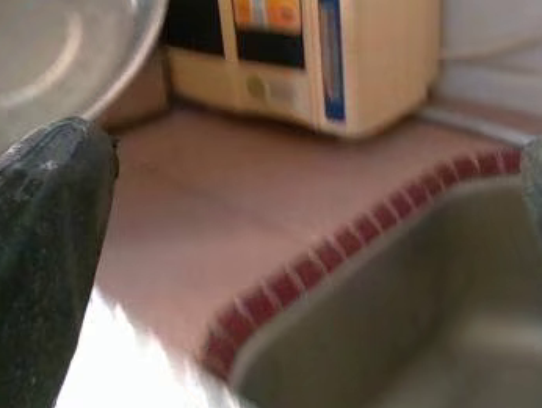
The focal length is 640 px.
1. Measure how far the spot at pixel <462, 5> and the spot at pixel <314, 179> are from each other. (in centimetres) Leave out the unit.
21.6
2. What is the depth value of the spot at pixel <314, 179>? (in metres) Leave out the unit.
0.457
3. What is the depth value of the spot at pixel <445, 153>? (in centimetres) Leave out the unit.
47.6
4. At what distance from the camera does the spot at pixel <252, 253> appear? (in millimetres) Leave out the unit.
384
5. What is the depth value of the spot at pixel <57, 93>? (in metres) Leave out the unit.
0.254
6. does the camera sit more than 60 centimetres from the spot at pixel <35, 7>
no
